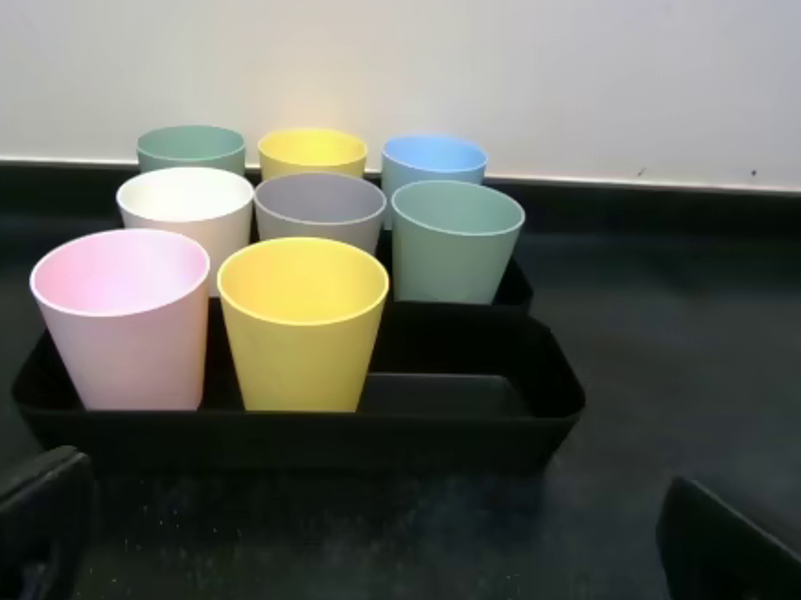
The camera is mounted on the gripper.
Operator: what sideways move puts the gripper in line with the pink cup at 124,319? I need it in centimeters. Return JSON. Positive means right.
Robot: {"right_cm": -9.8}
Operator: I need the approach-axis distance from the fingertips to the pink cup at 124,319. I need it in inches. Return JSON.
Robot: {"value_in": 5.4}
